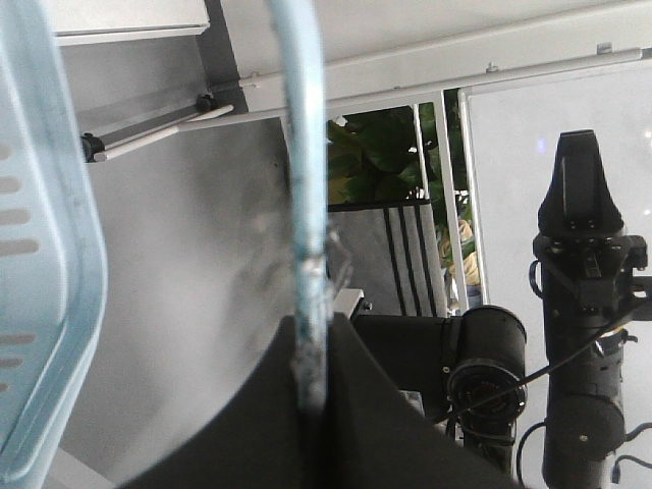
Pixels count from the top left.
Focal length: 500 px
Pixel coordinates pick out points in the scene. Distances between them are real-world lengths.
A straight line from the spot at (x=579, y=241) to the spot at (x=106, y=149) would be 40 inches long.
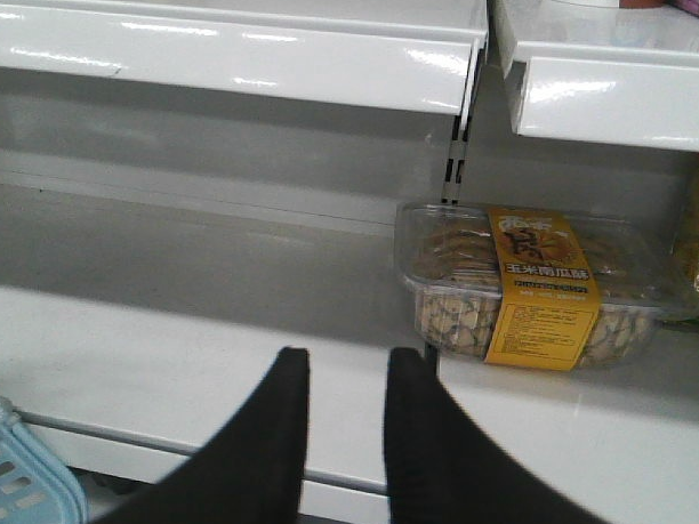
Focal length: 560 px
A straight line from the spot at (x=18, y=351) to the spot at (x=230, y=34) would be 15 inches long.
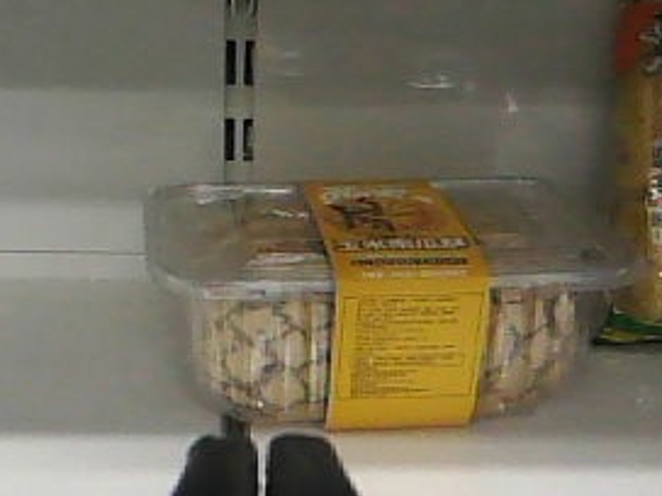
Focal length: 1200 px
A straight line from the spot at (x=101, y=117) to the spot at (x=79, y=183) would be 2 inches long.
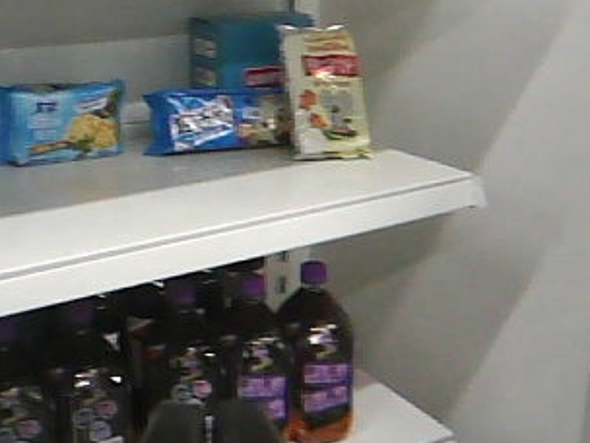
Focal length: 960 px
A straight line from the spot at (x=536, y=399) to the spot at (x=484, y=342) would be 4 inches long.
